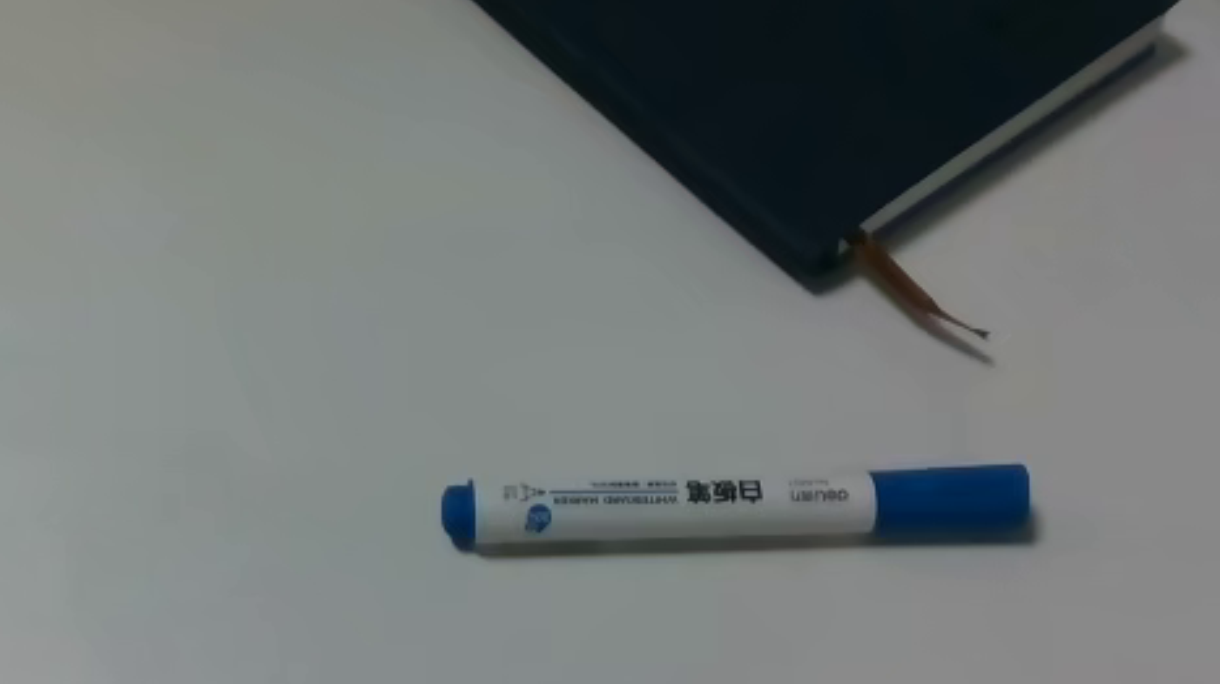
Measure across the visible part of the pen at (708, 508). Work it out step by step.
Real size ≈ 14.2 cm
Endpoints: (442, 515), (1027, 500)
Size in the image = √((1027 − 442)² + (515 − 500)²) = 585 px
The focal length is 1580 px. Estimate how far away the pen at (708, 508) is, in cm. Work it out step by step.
Distance = focal length × real size / size in the image = 1580 × 14.2 / 585 = 38.4 cm
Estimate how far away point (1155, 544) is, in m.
0.39
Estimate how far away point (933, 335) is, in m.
0.43
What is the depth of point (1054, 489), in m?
0.40
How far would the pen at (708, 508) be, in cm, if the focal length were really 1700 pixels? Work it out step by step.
Distance = focal length × real size / size in the image = 1700 × 14.2 / 585 = 41.3 cm
